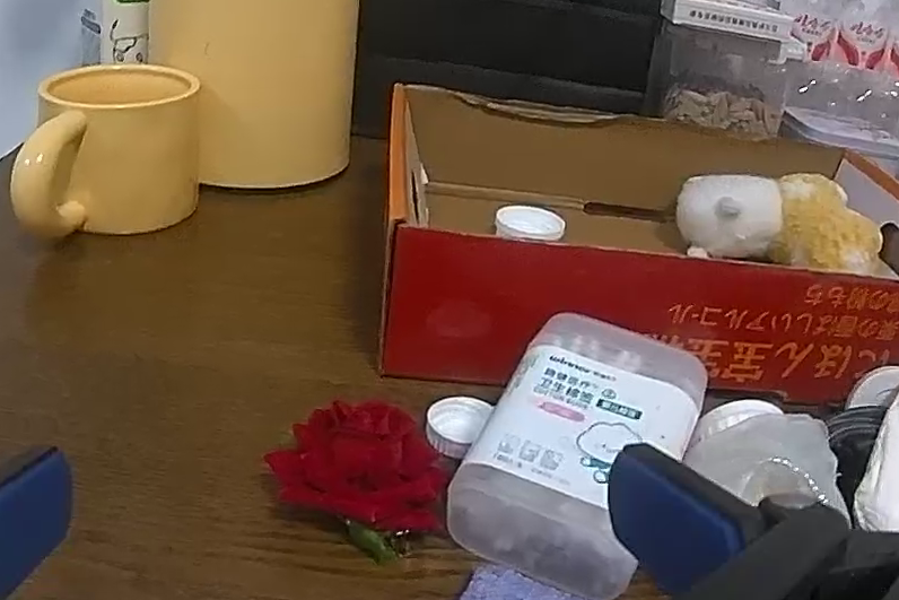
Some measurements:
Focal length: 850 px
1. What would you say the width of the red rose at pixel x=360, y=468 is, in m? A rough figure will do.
Close to 0.05 m.
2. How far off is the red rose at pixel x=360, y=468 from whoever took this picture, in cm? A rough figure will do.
It's roughly 25 cm from the lens.
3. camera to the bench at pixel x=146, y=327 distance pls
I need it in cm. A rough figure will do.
38 cm from the camera.
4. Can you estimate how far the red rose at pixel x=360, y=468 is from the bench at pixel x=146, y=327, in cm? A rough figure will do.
approx 16 cm
